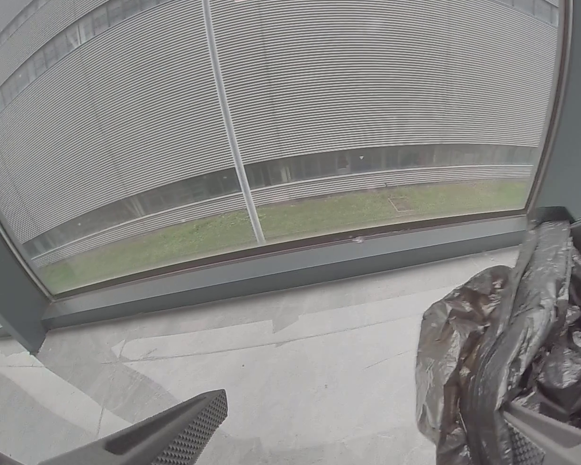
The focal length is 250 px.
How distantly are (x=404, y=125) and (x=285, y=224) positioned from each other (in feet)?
0.996

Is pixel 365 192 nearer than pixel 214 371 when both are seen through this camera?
No

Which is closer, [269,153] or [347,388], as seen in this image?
[347,388]

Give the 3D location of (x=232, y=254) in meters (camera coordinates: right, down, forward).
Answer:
(-0.127, 0.047, 0.537)

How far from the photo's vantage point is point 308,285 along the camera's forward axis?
1.593 feet

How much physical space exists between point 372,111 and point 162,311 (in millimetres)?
580

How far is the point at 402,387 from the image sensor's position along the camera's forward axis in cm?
27.4

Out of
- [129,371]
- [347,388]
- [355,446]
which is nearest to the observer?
[355,446]

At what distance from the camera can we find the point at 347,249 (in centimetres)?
48.9

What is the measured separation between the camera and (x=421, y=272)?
0.452 m

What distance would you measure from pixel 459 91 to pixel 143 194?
638 mm

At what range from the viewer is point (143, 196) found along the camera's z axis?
1.529 feet

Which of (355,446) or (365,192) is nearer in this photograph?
(355,446)

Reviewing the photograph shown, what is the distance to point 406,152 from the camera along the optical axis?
44.1cm

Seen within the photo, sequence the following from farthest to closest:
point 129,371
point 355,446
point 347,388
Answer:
1. point 129,371
2. point 347,388
3. point 355,446

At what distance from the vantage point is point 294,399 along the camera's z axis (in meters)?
0.298

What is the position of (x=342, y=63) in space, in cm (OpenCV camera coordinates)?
(7.3, -28.3, 36.3)

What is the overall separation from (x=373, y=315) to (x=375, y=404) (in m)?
0.159

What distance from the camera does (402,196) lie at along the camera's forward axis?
19.24 inches

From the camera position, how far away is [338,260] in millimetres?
467

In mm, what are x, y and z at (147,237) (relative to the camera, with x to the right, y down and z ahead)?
(-311, 3, 510)

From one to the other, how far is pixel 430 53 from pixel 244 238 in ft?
1.660

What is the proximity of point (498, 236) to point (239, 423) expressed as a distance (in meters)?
0.645
